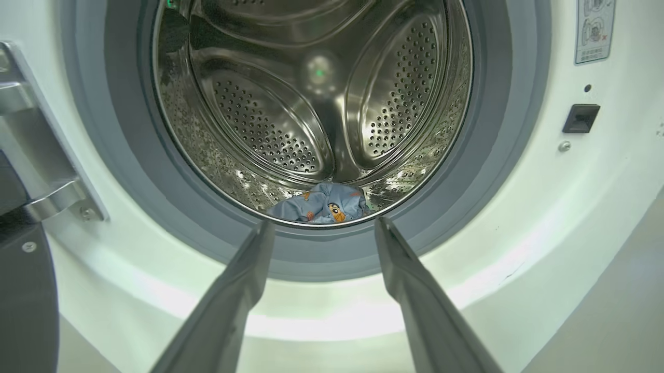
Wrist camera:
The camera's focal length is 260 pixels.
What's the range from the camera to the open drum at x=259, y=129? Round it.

I'd say 52 centimeters.

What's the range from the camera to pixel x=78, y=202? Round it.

I'd say 19 centimeters.

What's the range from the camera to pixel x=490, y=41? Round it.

I'd say 17 centimeters.

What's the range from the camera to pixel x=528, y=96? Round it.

I'd say 17 centimeters.

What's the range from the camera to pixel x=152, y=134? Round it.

I'd say 21 centimeters.

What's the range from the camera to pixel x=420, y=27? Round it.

I'd say 44 centimeters.

